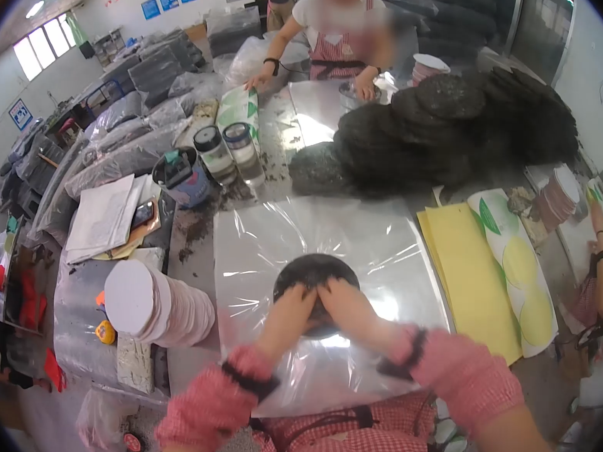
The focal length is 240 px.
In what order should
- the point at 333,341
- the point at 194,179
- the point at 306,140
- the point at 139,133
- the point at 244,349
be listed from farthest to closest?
the point at 139,133 > the point at 306,140 > the point at 194,179 > the point at 333,341 > the point at 244,349

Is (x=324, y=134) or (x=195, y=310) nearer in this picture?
(x=195, y=310)

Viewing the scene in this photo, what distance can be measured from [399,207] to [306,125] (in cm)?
44.5

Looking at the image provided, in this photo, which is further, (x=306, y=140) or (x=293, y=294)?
(x=306, y=140)

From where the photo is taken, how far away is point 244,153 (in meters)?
0.56

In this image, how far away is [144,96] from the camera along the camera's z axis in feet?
5.65

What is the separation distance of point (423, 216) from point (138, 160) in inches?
38.60

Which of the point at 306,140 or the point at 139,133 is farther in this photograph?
the point at 139,133

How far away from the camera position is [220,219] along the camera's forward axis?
597mm

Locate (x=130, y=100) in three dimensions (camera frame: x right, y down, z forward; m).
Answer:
(-1.554, -1.137, 1.497)

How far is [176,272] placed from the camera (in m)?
0.57

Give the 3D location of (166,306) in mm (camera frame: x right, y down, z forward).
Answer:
(-219, 130, 323)

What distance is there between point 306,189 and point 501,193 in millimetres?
604

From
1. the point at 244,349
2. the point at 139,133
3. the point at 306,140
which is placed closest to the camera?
the point at 244,349

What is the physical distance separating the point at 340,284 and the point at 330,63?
1.03m

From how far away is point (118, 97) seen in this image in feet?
5.43

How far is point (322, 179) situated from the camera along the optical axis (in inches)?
23.74

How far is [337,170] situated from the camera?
1.985 feet

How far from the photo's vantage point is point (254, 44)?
145.9 centimetres

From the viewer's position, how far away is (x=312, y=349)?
1.250ft

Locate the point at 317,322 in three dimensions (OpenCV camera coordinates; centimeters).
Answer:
(3.1, 18.5, 42.6)

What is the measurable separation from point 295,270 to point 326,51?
946 mm

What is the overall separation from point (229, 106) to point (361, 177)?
650mm
